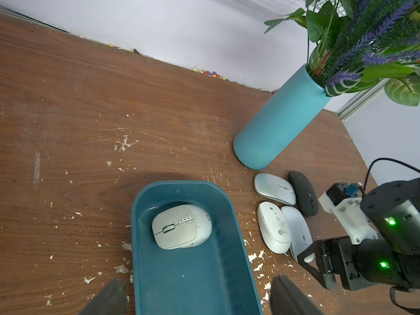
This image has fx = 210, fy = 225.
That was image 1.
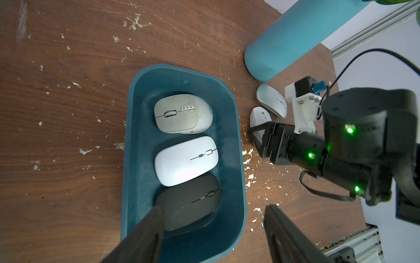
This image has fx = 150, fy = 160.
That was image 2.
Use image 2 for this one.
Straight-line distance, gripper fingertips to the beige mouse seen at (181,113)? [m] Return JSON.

{"value_m": 0.155}

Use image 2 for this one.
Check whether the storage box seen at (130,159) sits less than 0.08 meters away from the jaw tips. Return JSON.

{"value": false}

